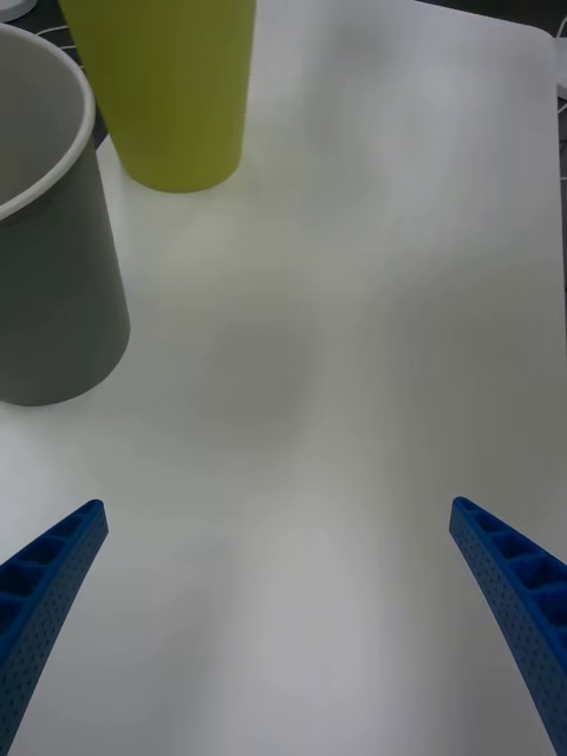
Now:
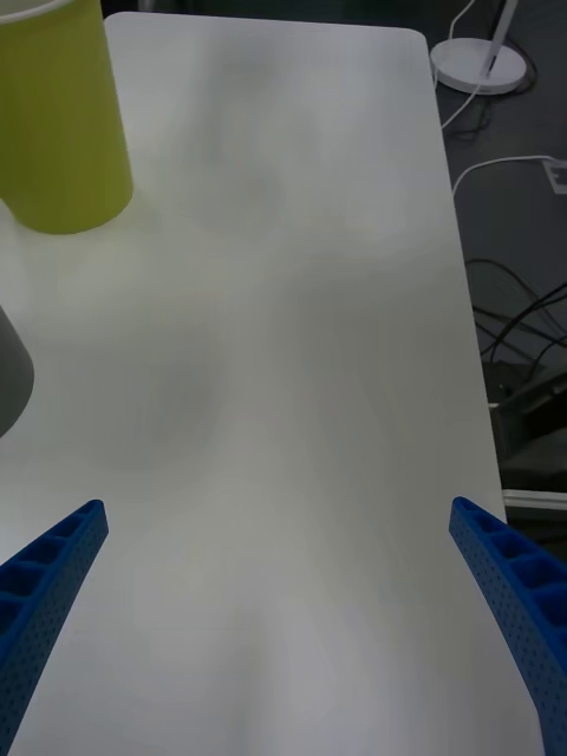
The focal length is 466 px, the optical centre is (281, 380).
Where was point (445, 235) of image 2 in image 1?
[549, 257]
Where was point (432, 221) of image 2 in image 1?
[537, 240]
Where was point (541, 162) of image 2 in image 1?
out of view
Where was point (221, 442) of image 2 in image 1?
[308, 429]
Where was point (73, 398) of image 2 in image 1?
[168, 361]
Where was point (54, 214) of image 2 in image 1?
[166, 171]
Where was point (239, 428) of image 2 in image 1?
[326, 418]
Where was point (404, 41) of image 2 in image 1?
[529, 40]
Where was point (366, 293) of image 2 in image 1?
[464, 304]
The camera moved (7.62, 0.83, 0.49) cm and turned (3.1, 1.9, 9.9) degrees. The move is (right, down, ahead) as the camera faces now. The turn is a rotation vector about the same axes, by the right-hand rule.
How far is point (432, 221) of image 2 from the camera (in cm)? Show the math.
In image 1: (537, 240)
Lens distortion: small
Without the rotation = (537, 240) rotated by (-3.1, -1.9, -9.9) degrees = (489, 230)
Shift in x = 489 − 432 = 57 px
Pixels from centre = 489 − 281 = 208 px
Depth = (focal length × move right − pixels from centre × move ahead) ÷ shift = (466 × 7.62 − 208 × 0.49) ÷ 57 = (3550.92 − 101.92) ÷ 57 = 3449 ÷ 57 = 60.5 cm
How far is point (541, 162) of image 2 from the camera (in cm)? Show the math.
In image 1: out of view, so can't triangulate
Depth by eye ≈ 189.5 cm
